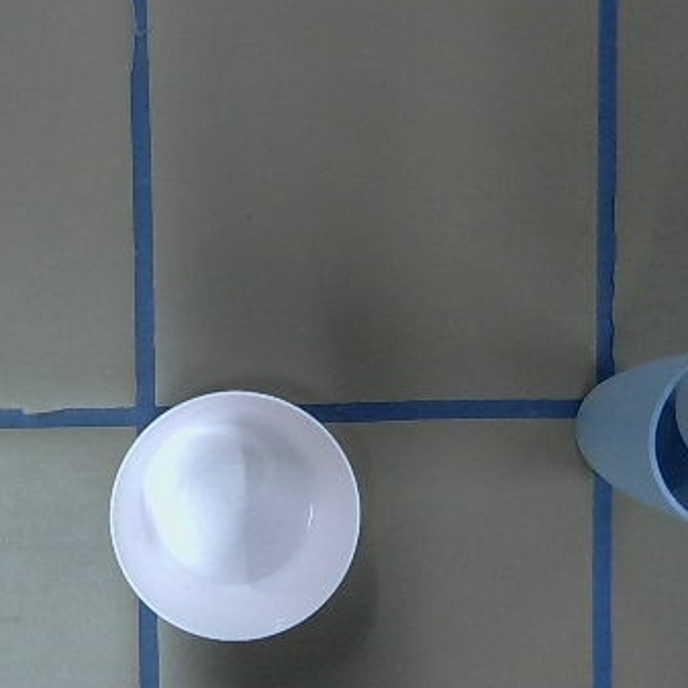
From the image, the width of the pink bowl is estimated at 4.8 inches.
